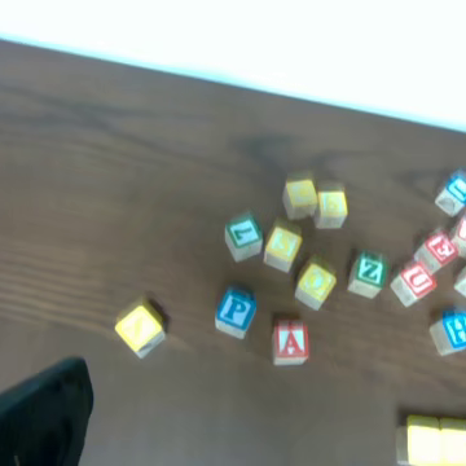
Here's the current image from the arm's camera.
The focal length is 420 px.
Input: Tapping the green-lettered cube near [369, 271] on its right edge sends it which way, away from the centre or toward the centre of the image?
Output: toward the centre
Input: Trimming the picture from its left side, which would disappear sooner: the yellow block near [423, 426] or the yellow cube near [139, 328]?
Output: the yellow cube
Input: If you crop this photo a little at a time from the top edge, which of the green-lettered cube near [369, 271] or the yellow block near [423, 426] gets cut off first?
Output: the green-lettered cube
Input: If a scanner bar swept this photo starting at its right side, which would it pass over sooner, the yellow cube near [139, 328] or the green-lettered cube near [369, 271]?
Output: the green-lettered cube
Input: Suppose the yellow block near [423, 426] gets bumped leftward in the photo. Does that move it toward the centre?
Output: yes
